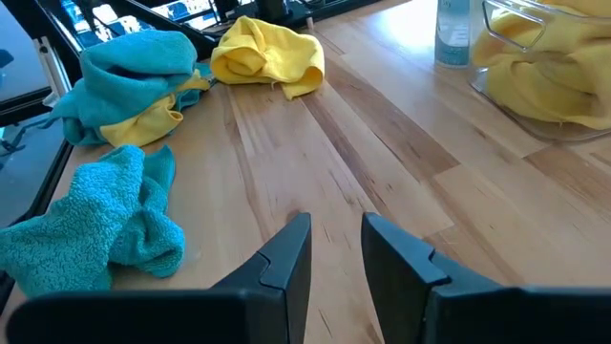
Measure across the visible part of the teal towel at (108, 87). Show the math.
Physical size: about 19.2 cm
Opposite edges: (62, 118), (185, 36)
Size in the image = sqrt((185 - 62)^2 + (118 - 36)^2) = 148 px
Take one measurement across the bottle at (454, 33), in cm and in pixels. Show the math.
Physical size: about 3.7 cm
Opposite edges: (436, 33), (468, 34)
Size in the image = sqrt((468 - 436)^2 + (34 - 33)^2) = 32 px
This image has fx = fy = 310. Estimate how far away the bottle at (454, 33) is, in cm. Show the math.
Depth = focal length * physical size / size in the image = 310 * 3.7 / 32 = 35.8 cm
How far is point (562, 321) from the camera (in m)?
0.035
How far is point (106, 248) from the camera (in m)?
0.216
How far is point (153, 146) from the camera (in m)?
0.389
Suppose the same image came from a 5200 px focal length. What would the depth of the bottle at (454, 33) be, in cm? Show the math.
Depth = focal length * physical size / size in the image = 5200 * 3.7 / 32 = 601.2 cm
